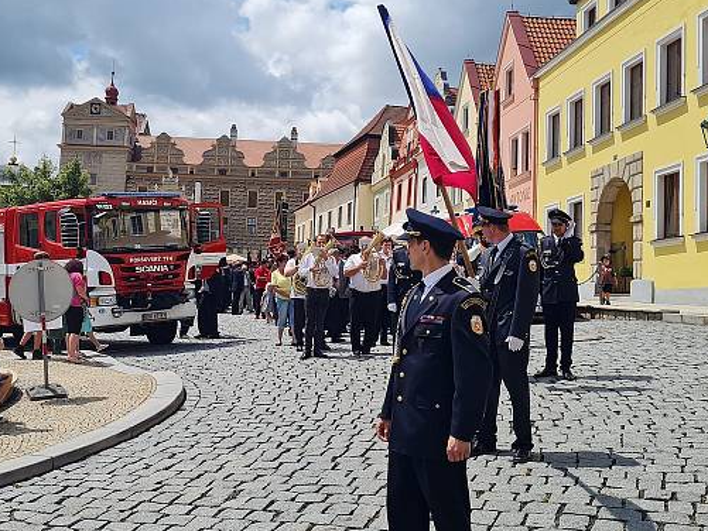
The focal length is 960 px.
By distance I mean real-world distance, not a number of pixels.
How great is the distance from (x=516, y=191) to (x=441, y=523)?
32.8 m

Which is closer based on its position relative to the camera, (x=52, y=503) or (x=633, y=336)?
(x=52, y=503)

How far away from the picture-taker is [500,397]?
32.8 feet

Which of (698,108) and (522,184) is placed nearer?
(698,108)

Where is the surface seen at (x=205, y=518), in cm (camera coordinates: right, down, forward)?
(-91, 156, 587)

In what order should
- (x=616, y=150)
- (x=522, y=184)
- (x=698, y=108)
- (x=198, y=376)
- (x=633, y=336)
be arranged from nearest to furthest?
(x=198, y=376) → (x=633, y=336) → (x=698, y=108) → (x=616, y=150) → (x=522, y=184)

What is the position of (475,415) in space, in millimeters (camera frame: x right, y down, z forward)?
(503, 625, 4036)

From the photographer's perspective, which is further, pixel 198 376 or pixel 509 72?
pixel 509 72

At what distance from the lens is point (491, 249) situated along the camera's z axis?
7.64 meters

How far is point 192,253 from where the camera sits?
18.4m

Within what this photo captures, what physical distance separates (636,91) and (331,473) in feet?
72.2

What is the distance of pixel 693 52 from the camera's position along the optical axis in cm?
2295

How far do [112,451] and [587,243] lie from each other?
2267 centimetres

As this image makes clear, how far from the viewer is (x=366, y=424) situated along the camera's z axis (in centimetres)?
874

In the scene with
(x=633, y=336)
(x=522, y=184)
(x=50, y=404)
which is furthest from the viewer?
(x=522, y=184)

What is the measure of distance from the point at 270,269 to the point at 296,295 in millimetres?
11748

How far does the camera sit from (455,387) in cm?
410

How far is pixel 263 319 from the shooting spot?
2709 centimetres

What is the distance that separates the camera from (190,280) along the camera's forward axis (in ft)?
59.4

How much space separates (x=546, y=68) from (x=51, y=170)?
45.0 meters

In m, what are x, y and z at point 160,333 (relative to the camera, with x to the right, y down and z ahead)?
(-3.75, 1.33, 18.33)

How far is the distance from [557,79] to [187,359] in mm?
20695

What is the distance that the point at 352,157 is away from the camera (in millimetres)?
70293
